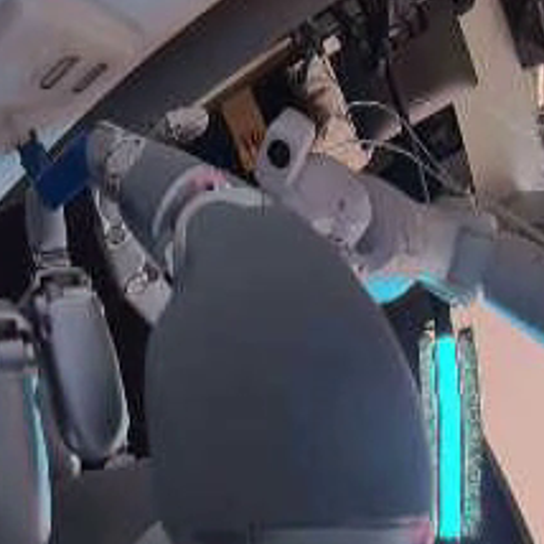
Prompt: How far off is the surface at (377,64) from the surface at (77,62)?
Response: 67.0 centimeters

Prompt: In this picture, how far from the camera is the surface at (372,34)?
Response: 66.7 centimeters

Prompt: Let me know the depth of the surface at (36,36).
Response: 10.5 centimeters

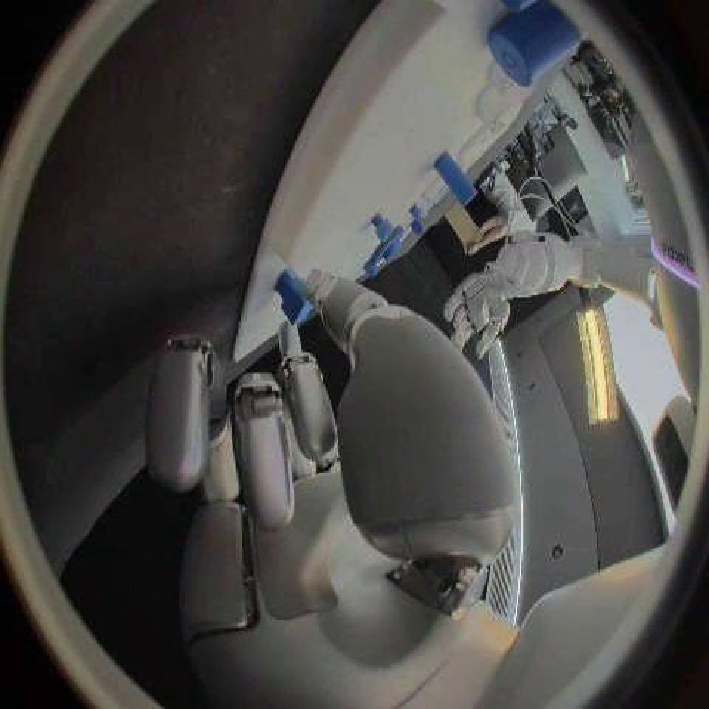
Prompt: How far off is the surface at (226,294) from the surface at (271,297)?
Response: 3.9 centimeters

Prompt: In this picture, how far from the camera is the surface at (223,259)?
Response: 8.0 centimeters

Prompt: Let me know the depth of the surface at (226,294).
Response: 10.0 centimeters

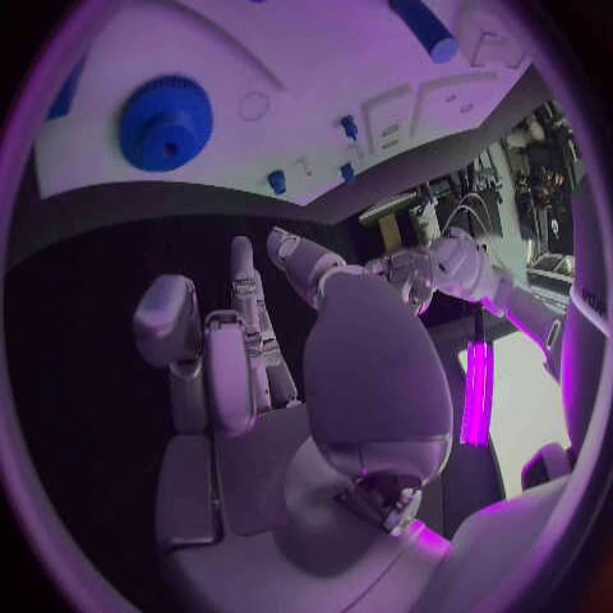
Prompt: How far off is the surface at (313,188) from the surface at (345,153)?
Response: 9.3 centimeters

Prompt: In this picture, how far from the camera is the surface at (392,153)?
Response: 23.7 centimeters

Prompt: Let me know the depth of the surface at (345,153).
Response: 21.3 centimeters

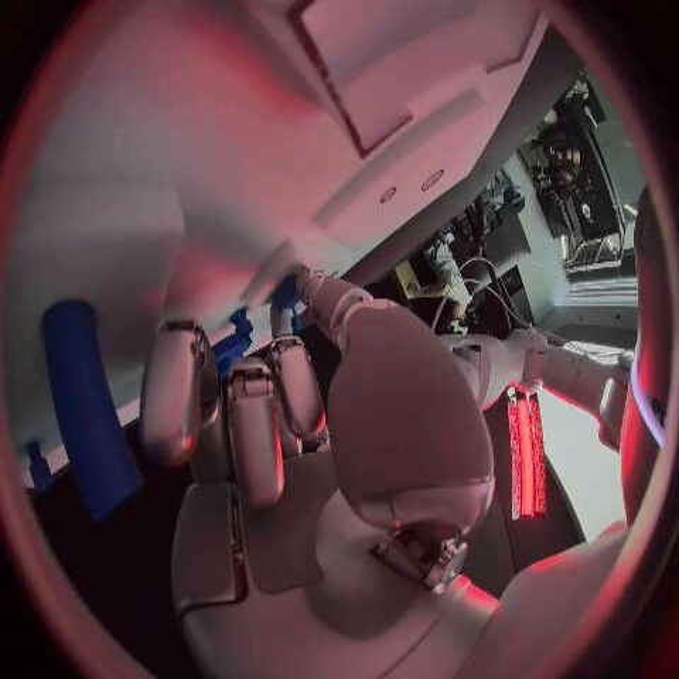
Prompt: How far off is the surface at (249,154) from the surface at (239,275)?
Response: 6.3 centimeters

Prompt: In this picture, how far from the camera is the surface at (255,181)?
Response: 5.5 centimeters

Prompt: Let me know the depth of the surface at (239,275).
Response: 9.9 centimeters

